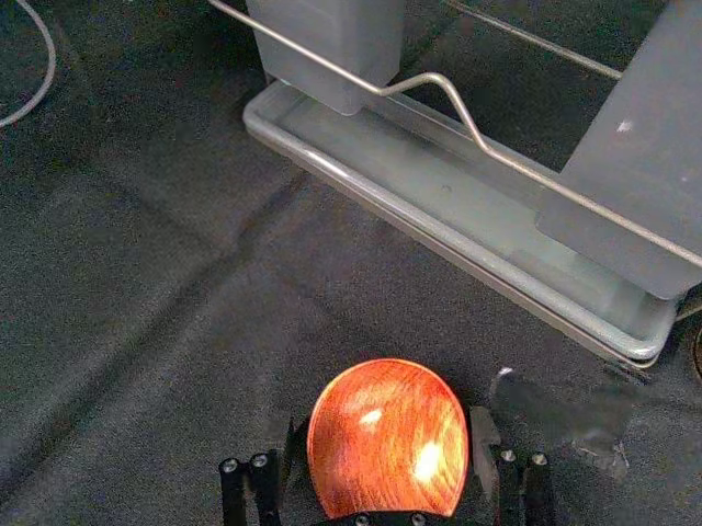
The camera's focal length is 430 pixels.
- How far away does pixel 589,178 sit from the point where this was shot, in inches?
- 5.6 inches.
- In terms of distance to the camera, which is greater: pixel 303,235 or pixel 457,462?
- Pixel 303,235.
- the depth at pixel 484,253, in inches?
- 8.1 inches.
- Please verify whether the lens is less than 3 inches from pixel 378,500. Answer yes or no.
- No.
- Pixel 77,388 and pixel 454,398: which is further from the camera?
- Pixel 77,388.
